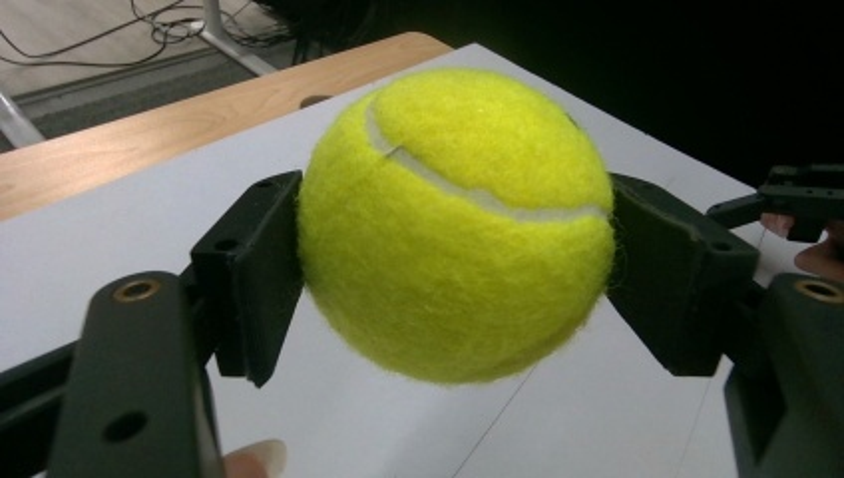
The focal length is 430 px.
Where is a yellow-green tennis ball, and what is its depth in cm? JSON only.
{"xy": [454, 198], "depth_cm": 7.6}
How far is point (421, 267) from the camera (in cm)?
7.7
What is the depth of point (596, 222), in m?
0.083
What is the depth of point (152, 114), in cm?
39.8
